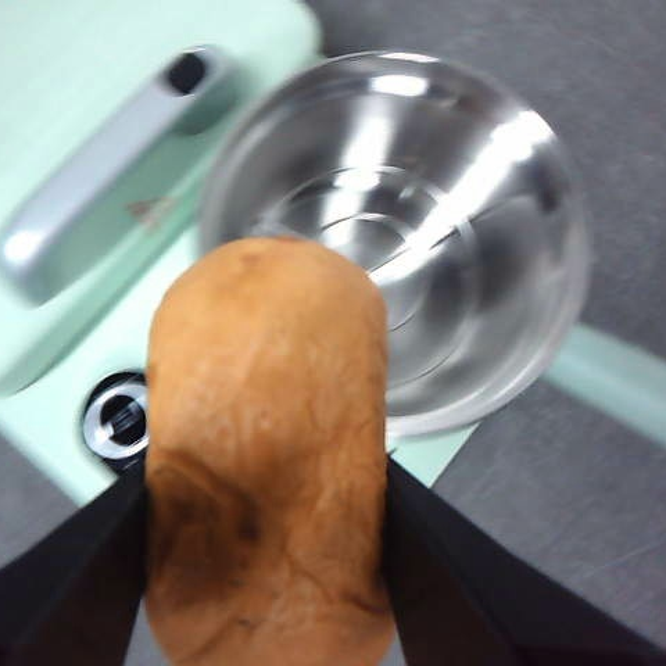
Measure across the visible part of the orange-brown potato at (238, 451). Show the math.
Physical size ≈ 4.2 cm
Opposite edges: (147, 453), (384, 450)
Size in the image = √((384 - 147)² + (453 - 450)²) = 237 px
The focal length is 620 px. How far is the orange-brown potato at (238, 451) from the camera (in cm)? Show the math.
Distance = focal length · physical size / size in the image = 620 · 4.2 / 237 = 11.0 cm
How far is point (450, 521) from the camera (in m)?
0.094
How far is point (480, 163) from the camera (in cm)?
26.9
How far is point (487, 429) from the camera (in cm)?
37.2
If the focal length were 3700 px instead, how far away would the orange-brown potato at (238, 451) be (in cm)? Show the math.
Distance = focal length · physical size / size in the image = 3700 · 4.2 / 237 = 65.6 cm
